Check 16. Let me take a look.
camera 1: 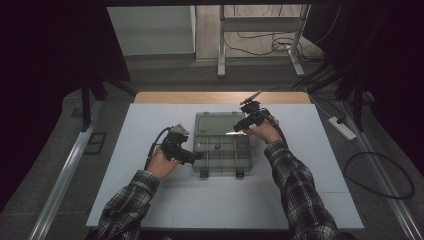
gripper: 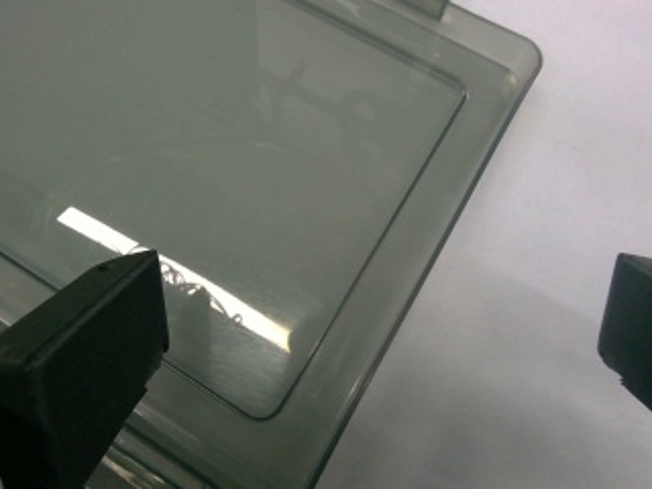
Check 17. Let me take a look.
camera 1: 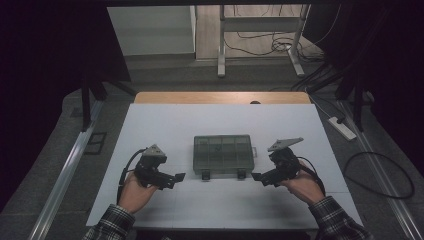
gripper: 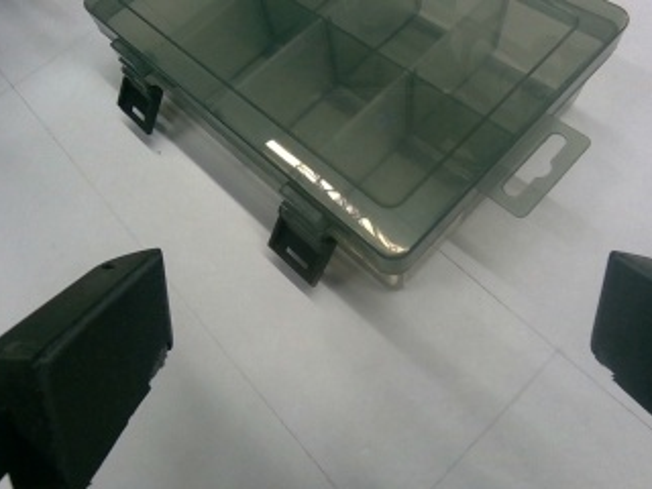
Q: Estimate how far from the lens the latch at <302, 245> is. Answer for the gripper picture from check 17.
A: 175 millimeters from the camera.
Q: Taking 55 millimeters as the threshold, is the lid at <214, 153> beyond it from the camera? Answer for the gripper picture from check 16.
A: yes
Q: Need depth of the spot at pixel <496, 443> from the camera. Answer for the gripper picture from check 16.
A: Approximately 118 millimeters.
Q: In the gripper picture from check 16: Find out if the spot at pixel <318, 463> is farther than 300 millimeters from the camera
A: no
